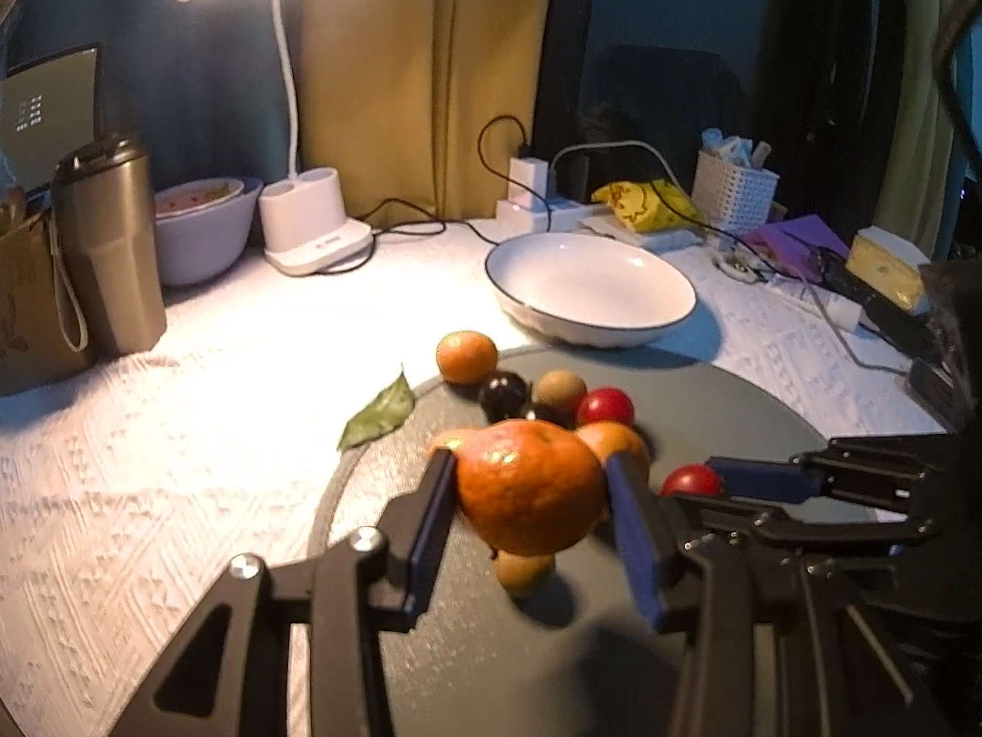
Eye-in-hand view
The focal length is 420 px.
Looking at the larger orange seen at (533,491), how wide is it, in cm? 3.9 cm
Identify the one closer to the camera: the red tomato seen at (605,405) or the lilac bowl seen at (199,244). the red tomato
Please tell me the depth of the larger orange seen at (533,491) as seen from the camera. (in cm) 10.0 cm
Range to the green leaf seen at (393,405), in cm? 22.8 cm
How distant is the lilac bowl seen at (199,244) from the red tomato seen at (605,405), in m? 0.357 m
